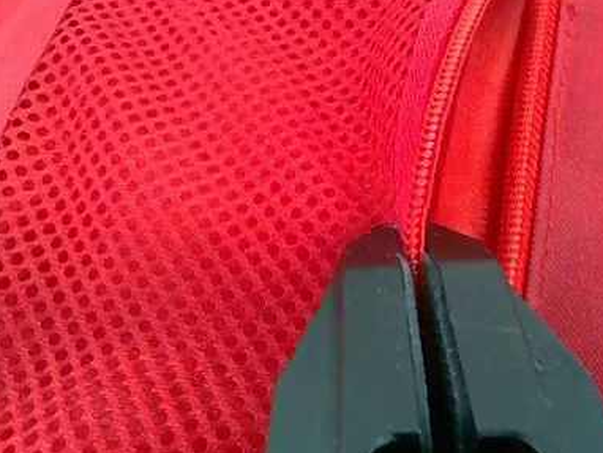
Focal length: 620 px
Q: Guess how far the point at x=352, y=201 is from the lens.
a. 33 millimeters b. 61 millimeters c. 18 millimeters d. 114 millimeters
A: d
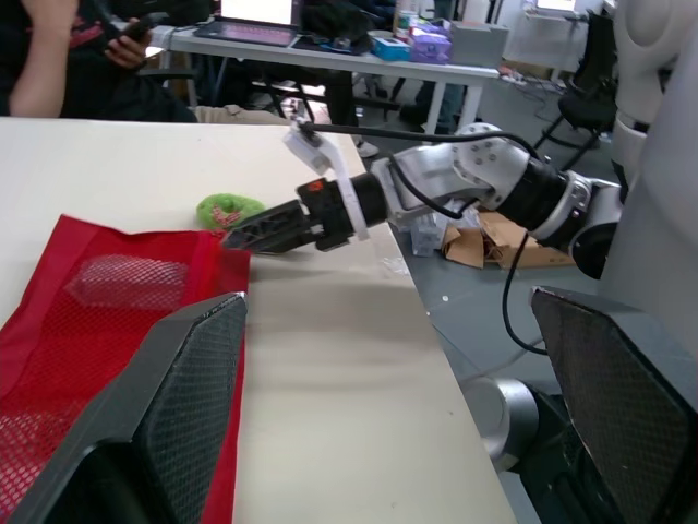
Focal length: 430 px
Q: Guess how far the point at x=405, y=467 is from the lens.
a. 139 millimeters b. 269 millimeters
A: b
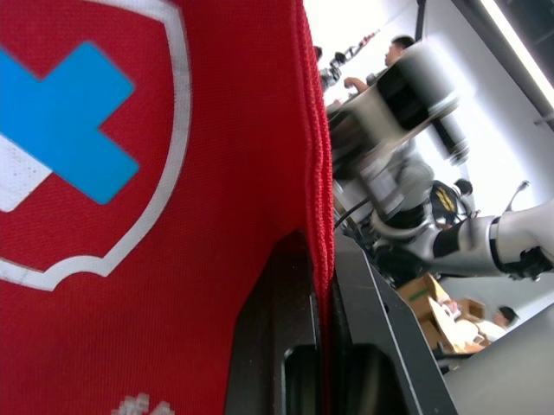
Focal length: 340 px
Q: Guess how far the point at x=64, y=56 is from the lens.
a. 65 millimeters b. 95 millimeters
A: b
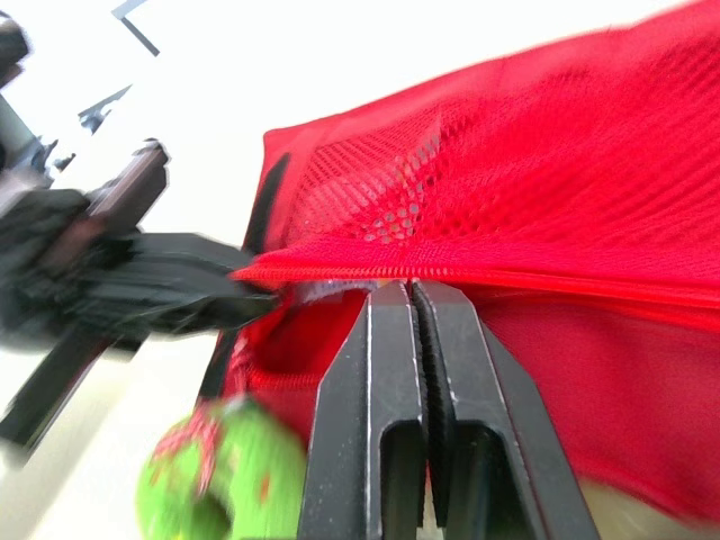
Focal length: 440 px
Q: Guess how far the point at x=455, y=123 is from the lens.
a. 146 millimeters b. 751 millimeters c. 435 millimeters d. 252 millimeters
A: a
